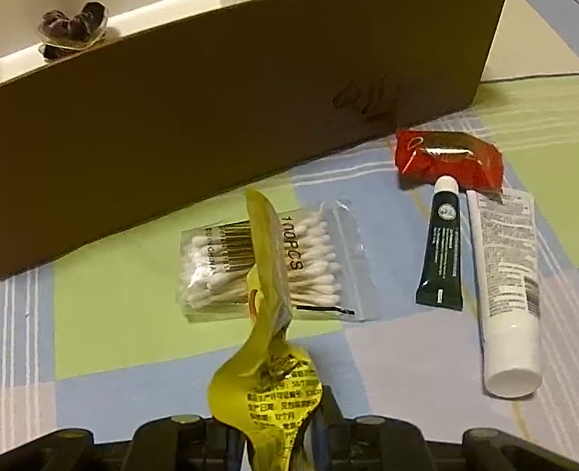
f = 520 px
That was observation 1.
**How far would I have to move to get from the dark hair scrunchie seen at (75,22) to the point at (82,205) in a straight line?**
About 0.193 m.

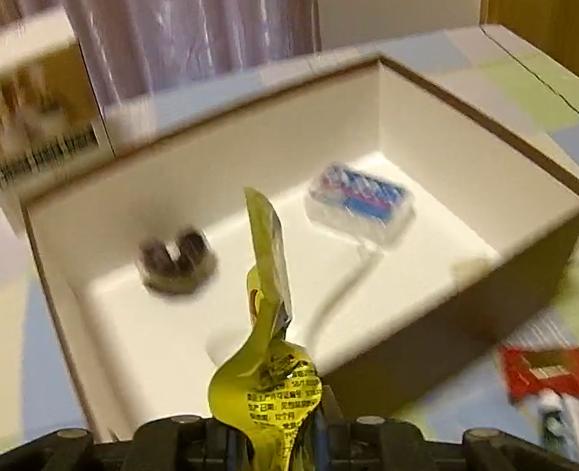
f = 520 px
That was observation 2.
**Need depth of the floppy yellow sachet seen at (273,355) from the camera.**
About 0.129 m.

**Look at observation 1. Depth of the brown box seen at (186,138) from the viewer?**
About 0.261 m.

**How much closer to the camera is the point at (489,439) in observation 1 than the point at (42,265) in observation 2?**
0.231 m.

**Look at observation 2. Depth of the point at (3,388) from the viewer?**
About 0.375 m.

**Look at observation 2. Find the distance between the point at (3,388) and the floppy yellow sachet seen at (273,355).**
About 0.354 m.

